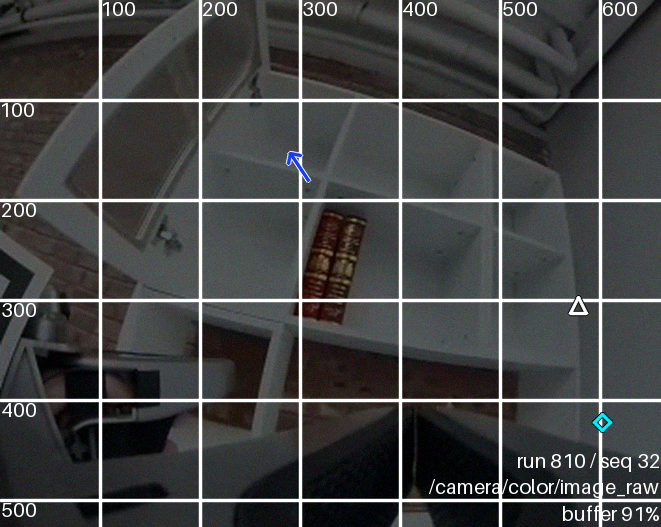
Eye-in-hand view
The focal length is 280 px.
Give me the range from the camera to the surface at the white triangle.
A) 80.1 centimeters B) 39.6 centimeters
A) 80.1 centimeters

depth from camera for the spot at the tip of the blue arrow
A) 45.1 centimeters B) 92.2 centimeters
B) 92.2 centimeters

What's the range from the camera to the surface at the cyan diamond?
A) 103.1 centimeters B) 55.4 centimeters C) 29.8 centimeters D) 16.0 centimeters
B) 55.4 centimeters

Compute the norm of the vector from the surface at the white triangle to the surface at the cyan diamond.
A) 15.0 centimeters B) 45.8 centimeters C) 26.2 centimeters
B) 45.8 centimeters

